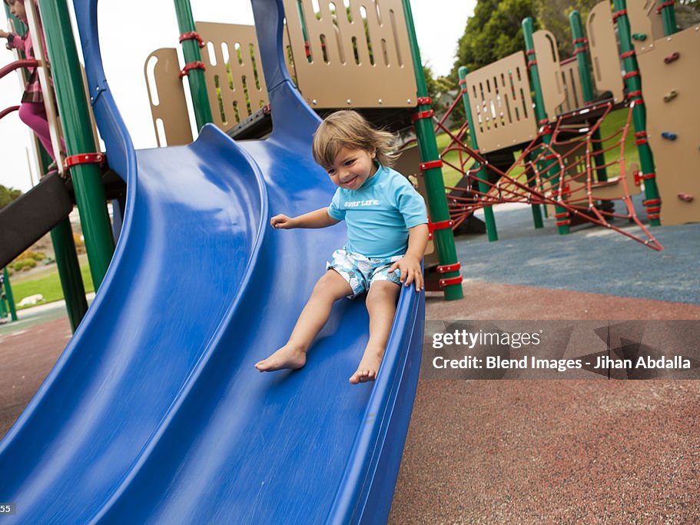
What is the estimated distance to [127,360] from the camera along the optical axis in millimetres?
1974

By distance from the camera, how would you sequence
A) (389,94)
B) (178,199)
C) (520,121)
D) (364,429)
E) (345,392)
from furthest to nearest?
1. (520,121)
2. (389,94)
3. (178,199)
4. (345,392)
5. (364,429)

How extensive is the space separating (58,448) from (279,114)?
2.77m

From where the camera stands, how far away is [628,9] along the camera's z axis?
701 cm

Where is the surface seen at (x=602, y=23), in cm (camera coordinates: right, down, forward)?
(369, -349, 746)

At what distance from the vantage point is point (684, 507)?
146 cm

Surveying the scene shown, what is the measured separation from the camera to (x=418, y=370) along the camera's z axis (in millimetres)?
1718

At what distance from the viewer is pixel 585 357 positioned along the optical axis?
9.21ft

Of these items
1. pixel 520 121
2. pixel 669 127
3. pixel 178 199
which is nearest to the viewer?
pixel 178 199

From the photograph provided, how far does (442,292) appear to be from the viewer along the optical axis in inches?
231

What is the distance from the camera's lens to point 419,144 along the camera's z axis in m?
4.75

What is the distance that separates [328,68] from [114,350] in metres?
2.96

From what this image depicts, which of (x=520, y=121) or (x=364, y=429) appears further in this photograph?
(x=520, y=121)

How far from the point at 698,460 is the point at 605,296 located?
2.43m

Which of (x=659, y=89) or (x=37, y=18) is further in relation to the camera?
(x=659, y=89)

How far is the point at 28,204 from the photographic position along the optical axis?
9.46ft

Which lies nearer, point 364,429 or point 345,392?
point 364,429

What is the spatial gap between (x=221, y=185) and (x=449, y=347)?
6.17ft

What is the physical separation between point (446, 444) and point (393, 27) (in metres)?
3.75

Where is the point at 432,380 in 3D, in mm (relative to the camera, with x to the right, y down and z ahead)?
(488, 697, 2998)

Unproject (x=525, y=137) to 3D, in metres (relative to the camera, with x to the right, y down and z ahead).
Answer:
(3.02, -2.15, 8.75)

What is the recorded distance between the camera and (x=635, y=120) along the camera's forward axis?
23.2 ft

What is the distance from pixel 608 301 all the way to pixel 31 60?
413cm
